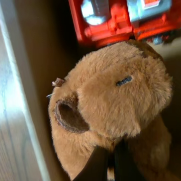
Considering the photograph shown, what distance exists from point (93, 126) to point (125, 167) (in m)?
0.03

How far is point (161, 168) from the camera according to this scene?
9.0 centimetres

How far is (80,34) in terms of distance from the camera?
0.14 m

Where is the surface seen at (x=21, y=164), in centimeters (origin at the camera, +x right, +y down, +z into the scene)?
(-10.4, 11.3, 26.0)

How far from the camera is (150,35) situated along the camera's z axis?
0.14m

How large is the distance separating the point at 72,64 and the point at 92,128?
0.10 metres

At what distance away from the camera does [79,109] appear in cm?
8.8

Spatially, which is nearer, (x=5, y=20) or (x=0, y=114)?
(x=5, y=20)

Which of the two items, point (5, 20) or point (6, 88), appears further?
point (6, 88)

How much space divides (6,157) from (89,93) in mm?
245

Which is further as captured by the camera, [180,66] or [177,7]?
[180,66]

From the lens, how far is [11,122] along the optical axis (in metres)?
0.25

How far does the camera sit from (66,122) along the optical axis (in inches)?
3.48

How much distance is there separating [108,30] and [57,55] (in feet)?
0.16

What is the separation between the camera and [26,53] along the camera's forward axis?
0.378 feet

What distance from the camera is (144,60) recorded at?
85 mm

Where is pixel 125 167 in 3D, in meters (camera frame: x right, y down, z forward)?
(0.014, 0.030, 0.063)
